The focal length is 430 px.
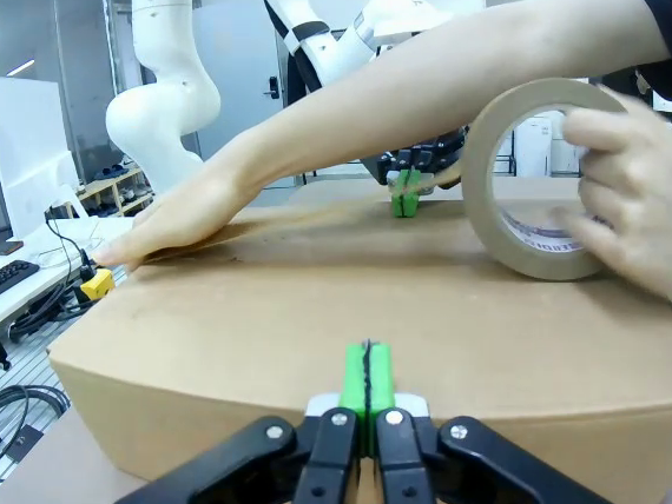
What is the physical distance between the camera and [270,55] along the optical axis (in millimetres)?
3465

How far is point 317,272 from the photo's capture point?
0.865ft

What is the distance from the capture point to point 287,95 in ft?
11.891

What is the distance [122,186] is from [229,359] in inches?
131.13

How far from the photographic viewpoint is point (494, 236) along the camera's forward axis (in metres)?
0.213

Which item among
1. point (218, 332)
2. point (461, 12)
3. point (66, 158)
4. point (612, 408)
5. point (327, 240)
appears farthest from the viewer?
point (461, 12)

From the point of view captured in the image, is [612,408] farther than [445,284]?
No

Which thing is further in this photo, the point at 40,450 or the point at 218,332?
the point at 40,450

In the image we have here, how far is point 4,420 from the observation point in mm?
458

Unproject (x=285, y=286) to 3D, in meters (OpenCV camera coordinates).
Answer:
(-0.030, 0.021, 0.251)

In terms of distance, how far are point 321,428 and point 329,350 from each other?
84 millimetres

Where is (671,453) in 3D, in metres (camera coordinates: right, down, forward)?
(0.151, 0.092, 0.129)

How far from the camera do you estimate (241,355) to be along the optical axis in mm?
192

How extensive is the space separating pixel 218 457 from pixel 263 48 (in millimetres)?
3892

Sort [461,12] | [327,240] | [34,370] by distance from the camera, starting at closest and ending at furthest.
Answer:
[327,240] → [34,370] → [461,12]

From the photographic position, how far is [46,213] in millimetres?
855

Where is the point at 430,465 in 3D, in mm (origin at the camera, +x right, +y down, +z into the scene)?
(25, 56, 99)

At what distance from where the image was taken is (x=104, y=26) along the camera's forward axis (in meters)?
2.863

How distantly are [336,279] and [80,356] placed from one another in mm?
157

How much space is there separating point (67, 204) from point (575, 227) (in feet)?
4.349

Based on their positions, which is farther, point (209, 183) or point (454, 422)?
point (209, 183)

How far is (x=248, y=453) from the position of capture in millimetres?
96

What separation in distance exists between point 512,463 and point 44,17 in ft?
11.877
